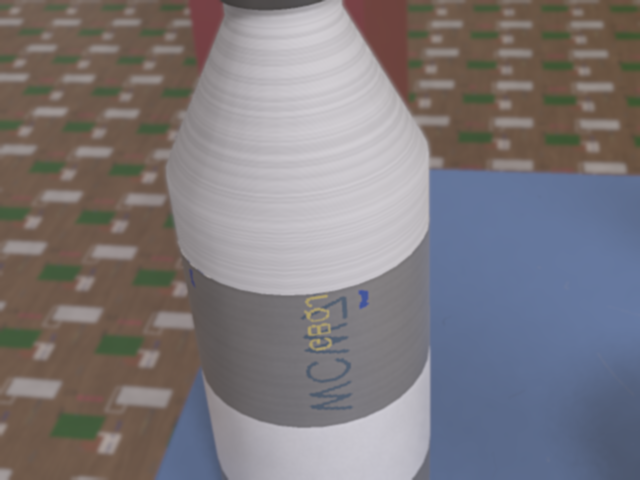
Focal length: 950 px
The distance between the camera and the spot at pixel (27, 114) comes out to 92.0 inches.
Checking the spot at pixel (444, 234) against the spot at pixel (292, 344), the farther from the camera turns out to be the spot at pixel (444, 234).
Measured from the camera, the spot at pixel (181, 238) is 9.0 inches away.
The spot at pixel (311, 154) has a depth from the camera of 8.0 inches.
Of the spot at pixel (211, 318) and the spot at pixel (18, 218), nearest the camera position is the spot at pixel (211, 318).
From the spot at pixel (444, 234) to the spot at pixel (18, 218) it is 65.7 inches.
